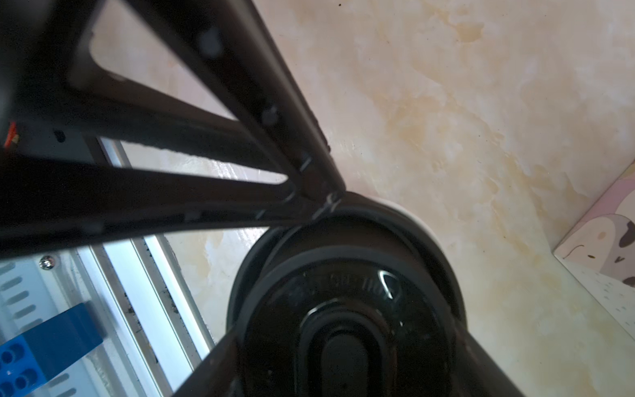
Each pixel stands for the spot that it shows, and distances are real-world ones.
| dist the spot at x=460, y=248 to the spot at x=420, y=288 | 149 millimetres |
| Distance (the spot at x=195, y=350, the spot at x=445, y=337) | 211 millimetres |
| the spot at x=601, y=57 depth estimate | 179 millimetres |
| less depth (the spot at x=619, y=356 vs the spot at x=445, y=337) | the spot at x=445, y=337 |
| camera proximity the spot at x=293, y=24 vs the spot at x=195, y=350 | the spot at x=293, y=24 |
| real distance the spot at x=601, y=57 to the spot at x=293, y=24 | 236 millimetres |
